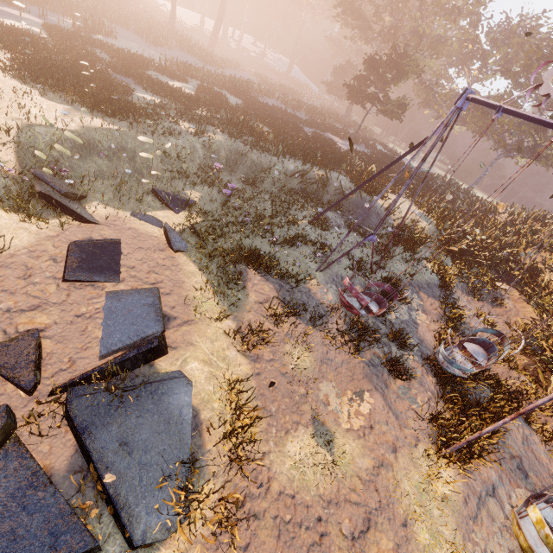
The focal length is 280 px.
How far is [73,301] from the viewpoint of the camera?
18.5ft

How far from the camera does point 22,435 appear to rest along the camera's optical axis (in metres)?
3.86

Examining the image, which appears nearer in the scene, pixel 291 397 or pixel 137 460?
pixel 137 460

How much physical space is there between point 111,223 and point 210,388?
5.62m

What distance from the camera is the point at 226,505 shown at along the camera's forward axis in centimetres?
410

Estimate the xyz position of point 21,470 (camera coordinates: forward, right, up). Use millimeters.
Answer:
(3402, -3142, -2387)

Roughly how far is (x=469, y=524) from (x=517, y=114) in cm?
845

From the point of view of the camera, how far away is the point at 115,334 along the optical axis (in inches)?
213

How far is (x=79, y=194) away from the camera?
788 centimetres

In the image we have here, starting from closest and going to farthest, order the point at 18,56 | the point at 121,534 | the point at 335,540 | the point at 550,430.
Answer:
the point at 121,534 < the point at 335,540 < the point at 550,430 < the point at 18,56

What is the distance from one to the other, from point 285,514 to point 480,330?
788 cm

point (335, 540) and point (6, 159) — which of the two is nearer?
point (335, 540)

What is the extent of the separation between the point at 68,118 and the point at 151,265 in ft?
22.7

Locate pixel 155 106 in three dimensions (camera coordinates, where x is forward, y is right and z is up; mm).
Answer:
(13656, -5953, 8386)

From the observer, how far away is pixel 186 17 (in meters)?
72.5

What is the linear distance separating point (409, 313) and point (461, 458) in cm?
534

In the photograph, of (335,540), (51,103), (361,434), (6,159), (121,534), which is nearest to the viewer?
(121,534)

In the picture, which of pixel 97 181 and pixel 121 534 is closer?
pixel 121 534

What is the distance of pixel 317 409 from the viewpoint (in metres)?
5.98

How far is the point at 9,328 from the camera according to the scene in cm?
486

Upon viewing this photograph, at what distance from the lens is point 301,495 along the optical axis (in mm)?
4539

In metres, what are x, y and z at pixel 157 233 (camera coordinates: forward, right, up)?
(8.27, -3.55, 1.28)

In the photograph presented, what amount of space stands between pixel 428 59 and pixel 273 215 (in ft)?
146
